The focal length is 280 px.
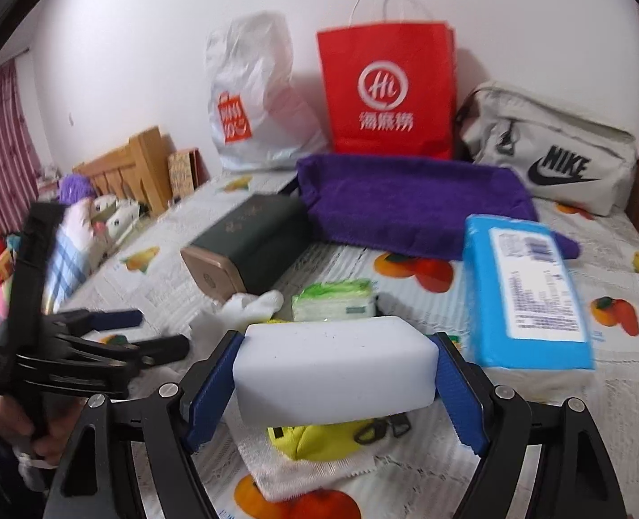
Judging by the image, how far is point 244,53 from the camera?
0.38 meters

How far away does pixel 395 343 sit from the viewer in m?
0.10

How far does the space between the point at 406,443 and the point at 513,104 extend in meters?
0.47

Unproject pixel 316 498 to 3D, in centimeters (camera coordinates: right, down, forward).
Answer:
(-0.5, 14.9, 12.4)

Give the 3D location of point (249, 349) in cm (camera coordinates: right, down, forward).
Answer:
(-2.9, 3.6, 10.5)

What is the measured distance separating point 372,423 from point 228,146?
55.2 centimetres

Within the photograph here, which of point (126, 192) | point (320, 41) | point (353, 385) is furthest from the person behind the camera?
point (126, 192)

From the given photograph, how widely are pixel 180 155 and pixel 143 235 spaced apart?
0.54 metres

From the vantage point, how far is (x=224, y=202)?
0.47 m

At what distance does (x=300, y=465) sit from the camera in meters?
0.13

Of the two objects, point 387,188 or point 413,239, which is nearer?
point 413,239

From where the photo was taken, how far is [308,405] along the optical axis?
0.09m

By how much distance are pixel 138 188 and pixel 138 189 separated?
1.2 centimetres

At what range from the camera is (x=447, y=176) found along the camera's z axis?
15.64 inches

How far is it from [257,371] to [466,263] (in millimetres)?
223

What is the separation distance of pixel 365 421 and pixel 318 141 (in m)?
0.50

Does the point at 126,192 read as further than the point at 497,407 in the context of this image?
Yes

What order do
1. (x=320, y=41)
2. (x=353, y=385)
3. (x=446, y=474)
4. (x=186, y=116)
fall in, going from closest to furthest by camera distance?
(x=353, y=385) < (x=446, y=474) < (x=320, y=41) < (x=186, y=116)

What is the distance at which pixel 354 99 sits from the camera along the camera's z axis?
0.43 metres

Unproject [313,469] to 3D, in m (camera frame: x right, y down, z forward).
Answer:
(-0.006, 0.127, 0.131)

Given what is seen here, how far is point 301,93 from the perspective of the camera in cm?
56.6

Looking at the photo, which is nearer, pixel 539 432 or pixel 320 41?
pixel 539 432

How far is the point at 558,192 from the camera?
0.31 m
